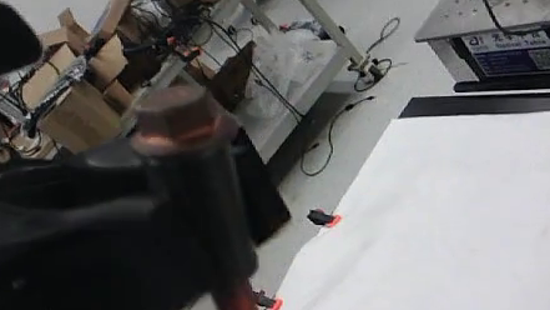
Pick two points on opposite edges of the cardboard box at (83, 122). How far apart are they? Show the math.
Real size: about 18.3 cm
Opposite edges: (63, 145), (103, 100)
Size in pixels = sqrt((103 - 63)^2 + (145 - 100)^2) = 60 px
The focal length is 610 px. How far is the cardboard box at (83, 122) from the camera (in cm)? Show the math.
Depth = focal length * real size / size in pixels = 610 * 18.3 / 60 = 186.1 cm
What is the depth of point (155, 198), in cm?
12.8
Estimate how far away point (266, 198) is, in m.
0.141
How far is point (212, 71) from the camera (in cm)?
241.0
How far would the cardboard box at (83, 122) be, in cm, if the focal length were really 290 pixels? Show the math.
Depth = focal length * real size / size in pixels = 290 * 18.3 / 60 = 88.5 cm
